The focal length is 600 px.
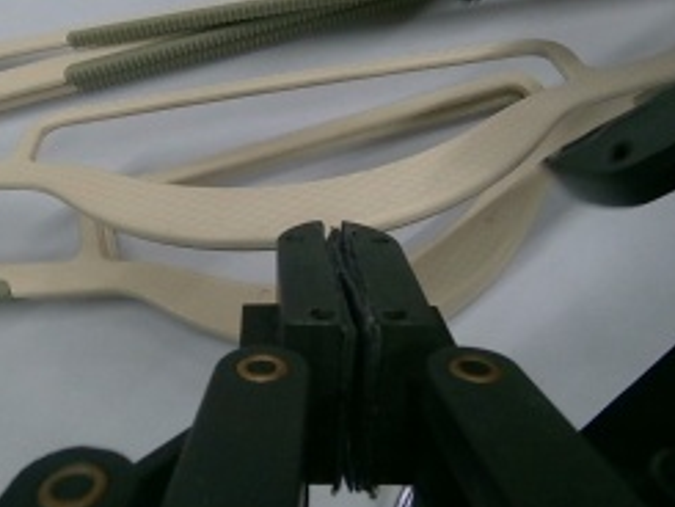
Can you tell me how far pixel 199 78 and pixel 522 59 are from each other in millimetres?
115

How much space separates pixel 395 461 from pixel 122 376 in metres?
0.118

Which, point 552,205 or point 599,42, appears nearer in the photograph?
point 552,205

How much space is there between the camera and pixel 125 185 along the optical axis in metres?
0.123

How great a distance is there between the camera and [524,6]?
225 millimetres

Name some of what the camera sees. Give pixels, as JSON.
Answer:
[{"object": "hangers", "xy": [202, 199]}]

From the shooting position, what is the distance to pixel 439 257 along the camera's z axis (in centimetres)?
18.4

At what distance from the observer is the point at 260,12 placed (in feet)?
0.699

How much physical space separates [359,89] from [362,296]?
14.2cm

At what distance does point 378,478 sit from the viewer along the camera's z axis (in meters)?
0.080

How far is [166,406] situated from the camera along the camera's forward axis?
0.170m

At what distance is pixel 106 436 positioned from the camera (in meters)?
0.167

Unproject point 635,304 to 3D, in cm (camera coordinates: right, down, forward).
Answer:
(8.7, 1.5, 18.7)

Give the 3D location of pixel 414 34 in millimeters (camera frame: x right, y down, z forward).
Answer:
(27, -80, 220)

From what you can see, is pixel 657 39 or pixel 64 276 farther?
pixel 657 39

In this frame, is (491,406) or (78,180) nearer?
(491,406)

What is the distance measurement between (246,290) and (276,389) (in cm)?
11.1

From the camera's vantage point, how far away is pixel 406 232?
19.2 centimetres
